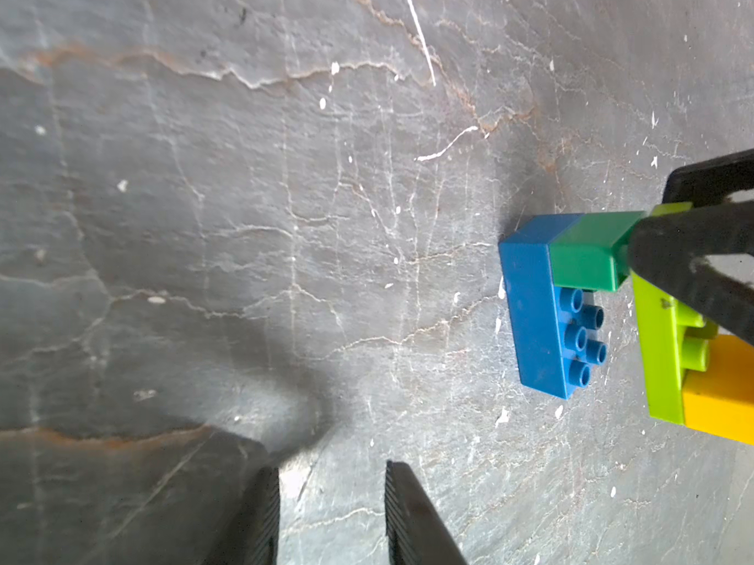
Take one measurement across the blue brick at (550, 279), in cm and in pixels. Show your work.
True span ≈ 6.8 cm
Edge pixels: (540, 216), (569, 396)
Span in pixels = √((569 − 540)² + (396 − 216)²) = 182 px
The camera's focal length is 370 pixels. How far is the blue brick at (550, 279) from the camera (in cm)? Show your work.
Distance = focal length × true span ÷ span in pixels = 370 × 6.8 ÷ 182 = 13.8 cm
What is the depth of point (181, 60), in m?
0.077
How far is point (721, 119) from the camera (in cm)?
32.4
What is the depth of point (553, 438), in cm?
18.7
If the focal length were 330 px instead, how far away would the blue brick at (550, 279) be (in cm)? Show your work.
Distance = focal length × true span ÷ span in pixels = 330 × 6.8 ÷ 182 = 12.3 cm
